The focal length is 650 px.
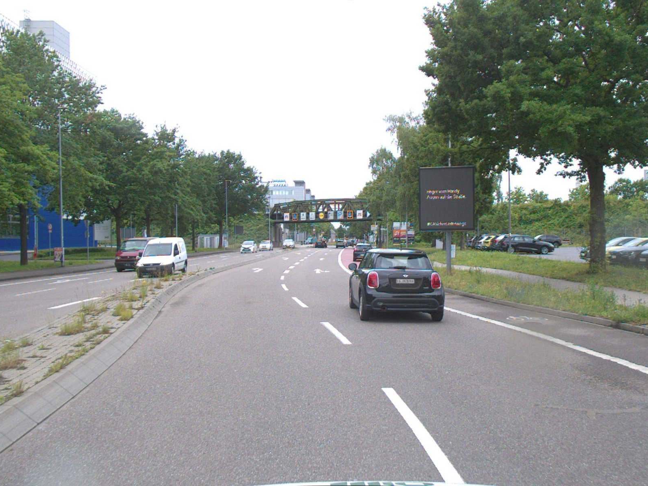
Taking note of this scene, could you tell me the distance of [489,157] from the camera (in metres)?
29.8

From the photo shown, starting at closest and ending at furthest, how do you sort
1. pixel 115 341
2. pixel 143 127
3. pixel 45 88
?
pixel 115 341 → pixel 45 88 → pixel 143 127

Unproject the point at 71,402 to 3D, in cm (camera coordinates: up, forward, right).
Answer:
(-145, 634, -241)

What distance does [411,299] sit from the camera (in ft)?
39.9

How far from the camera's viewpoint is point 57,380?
657cm

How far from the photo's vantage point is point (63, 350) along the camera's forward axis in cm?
843

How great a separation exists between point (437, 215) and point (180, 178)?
1825 inches

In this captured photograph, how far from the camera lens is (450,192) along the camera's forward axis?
94.5 feet

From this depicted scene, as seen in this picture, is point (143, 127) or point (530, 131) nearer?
point (530, 131)

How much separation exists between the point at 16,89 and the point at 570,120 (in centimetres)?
3306

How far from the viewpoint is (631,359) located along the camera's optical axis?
8758mm

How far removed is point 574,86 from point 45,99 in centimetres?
3585

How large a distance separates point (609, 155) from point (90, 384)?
24.3 m

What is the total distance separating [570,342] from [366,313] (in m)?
3.91

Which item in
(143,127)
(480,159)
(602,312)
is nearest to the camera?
(602,312)

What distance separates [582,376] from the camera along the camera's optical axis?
7.65m

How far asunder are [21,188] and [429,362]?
117 feet

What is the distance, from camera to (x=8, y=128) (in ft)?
129

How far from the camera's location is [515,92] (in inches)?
807

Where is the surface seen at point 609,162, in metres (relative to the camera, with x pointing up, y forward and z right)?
(3.08, 25.94, 11.52)

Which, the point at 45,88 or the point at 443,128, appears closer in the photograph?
the point at 443,128

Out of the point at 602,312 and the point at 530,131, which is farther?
the point at 530,131

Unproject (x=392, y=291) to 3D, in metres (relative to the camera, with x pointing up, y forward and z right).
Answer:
(-0.87, 12.29, 1.29)
